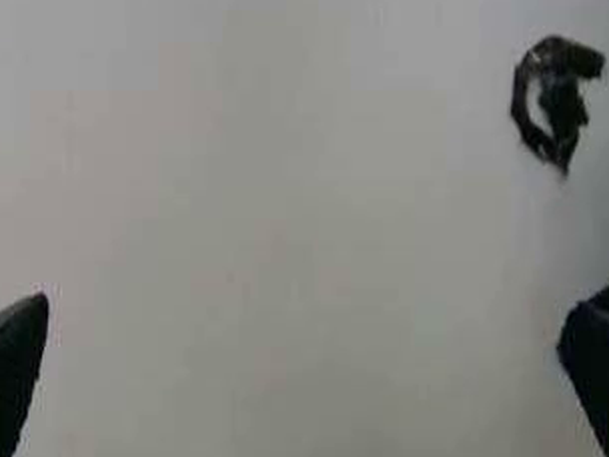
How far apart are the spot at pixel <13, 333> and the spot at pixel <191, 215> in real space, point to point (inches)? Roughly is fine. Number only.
13
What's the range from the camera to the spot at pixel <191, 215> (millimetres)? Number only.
427
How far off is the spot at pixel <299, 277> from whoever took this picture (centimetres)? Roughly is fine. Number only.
44
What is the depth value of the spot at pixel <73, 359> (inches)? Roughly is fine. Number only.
16
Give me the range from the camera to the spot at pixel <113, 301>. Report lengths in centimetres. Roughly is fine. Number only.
42
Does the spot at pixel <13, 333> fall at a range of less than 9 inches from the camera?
Yep
